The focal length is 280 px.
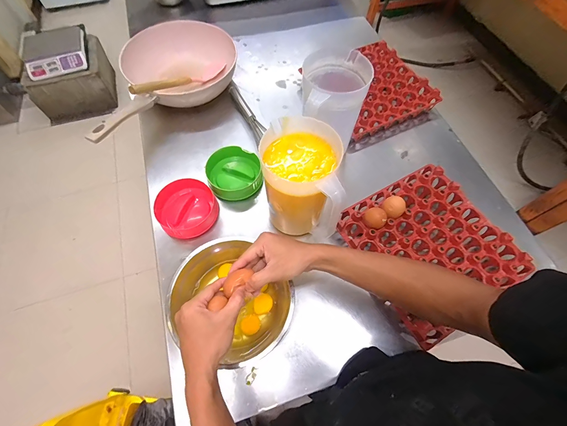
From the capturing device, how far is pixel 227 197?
2.066 feet

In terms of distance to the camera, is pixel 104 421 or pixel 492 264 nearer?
pixel 492 264

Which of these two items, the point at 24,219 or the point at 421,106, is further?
the point at 24,219

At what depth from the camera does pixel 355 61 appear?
0.559 m

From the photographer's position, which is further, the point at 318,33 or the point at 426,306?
the point at 318,33

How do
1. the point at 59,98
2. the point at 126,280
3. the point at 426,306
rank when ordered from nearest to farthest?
the point at 426,306
the point at 126,280
the point at 59,98

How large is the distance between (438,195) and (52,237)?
5.907ft

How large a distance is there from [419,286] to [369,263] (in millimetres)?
70

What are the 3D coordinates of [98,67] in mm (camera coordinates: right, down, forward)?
(-1174, -920, 1767)

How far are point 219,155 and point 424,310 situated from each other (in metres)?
0.512

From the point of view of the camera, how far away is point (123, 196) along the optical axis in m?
1.529

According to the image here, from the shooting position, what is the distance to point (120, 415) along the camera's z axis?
0.702 m

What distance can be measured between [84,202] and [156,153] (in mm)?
1170

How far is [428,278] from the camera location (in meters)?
0.371

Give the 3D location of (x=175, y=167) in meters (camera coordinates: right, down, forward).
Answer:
(-0.266, -0.113, 0.686)

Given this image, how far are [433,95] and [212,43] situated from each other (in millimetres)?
630

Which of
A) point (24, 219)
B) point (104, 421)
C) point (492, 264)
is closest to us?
point (492, 264)

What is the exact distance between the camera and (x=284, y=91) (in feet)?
2.649

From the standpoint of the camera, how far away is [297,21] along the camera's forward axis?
3.549 ft

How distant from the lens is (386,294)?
0.400 meters

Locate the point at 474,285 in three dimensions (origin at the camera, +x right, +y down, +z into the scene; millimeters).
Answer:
(238, 91, 348)

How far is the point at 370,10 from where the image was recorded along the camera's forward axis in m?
2.296

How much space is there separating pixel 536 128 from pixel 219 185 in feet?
7.418
